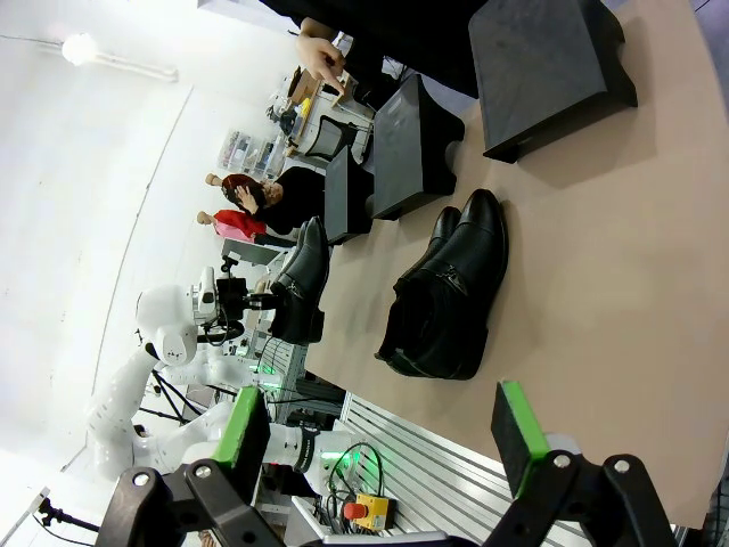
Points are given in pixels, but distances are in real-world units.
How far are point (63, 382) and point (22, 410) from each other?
68.5cm

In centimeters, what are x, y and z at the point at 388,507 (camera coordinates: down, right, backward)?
(50.0, 5.1, -81.7)

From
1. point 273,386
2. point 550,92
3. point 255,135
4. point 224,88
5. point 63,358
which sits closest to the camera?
point 550,92

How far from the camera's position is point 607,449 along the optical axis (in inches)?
11.91

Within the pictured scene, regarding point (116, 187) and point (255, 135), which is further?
point (255, 135)

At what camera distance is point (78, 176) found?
407.6 centimetres

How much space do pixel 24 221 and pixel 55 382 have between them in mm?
1940

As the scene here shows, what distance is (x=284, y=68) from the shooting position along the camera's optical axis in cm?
444.5

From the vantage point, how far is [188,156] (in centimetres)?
488.9

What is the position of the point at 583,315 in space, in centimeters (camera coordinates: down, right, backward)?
(3.4, 22.2, -37.9)

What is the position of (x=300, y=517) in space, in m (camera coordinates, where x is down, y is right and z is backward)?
(0.740, -0.205, -1.133)

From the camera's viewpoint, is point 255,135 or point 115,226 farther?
point 255,135

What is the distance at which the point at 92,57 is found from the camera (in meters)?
3.861

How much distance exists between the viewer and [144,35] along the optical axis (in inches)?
146.79

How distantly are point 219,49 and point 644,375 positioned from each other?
5087mm

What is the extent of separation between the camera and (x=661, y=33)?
32.5 cm

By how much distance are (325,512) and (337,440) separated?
0.236 m

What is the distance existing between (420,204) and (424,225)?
49 millimetres

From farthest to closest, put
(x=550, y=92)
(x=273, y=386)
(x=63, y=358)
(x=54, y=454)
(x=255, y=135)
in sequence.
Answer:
(x=255, y=135), (x=63, y=358), (x=54, y=454), (x=273, y=386), (x=550, y=92)

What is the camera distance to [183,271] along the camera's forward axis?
15.315 feet

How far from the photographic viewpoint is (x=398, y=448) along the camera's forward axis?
0.894m

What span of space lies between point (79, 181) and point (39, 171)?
602mm

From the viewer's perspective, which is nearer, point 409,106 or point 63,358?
point 409,106
